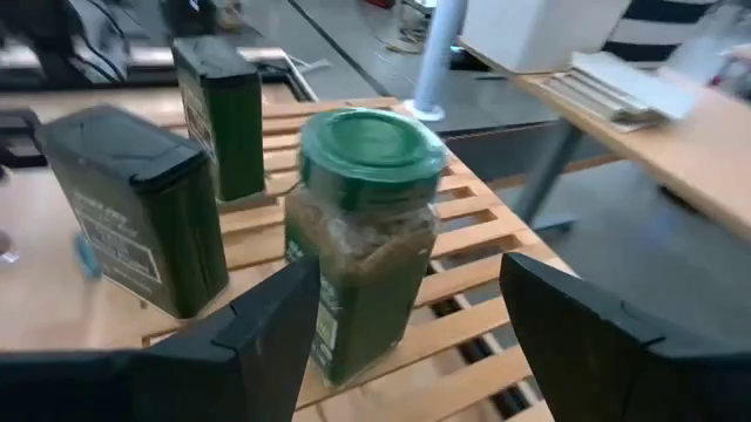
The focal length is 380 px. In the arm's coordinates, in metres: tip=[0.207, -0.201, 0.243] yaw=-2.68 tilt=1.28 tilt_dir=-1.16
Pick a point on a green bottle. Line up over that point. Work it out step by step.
Green bottle: at (365, 239)
Going straight down, the gripper lands: below the image
Error right in the image ≈ -0.013 m
Error up in the image ≈ 0.011 m
Image right, in the arm's axes = (cos(yaw), sin(yaw)) = (cos(-2.68), sin(-2.68)) = (-0.895, -0.445)
Image up, in the arm's axes = (-sin(yaw), cos(yaw)) = (0.445, -0.895)
Move = error right × image right + error up × image up = -0.013 × (-0.895, -0.445) + 0.011 × (0.445, -0.895) = (0.017, -0.004) m
Target = tip + move = (0.207, -0.201) + (0.017, -0.004) = (0.224, -0.205) m
Length of the move = √(0.017² + (-0.004)²) = 0.017 m
Lined up to begin with (within 0.02 m)? 0.017 < 0.02, so yes
